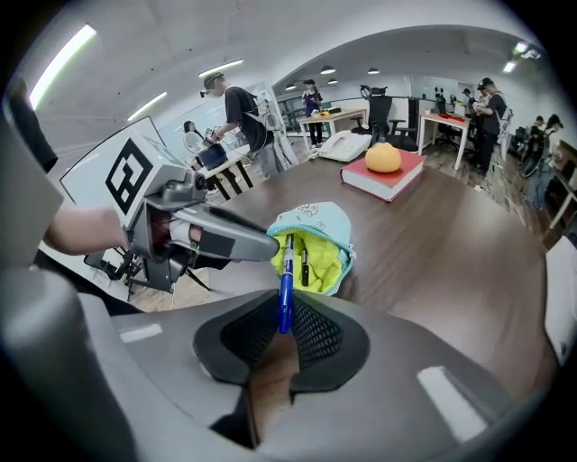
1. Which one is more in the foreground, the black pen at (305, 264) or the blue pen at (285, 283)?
The blue pen is in front.
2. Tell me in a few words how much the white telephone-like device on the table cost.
Can't tell from the photo
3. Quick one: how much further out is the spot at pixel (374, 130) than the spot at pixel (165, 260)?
About 1.250 m further away.
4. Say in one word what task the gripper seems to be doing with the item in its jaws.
Packing
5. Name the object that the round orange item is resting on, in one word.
Book
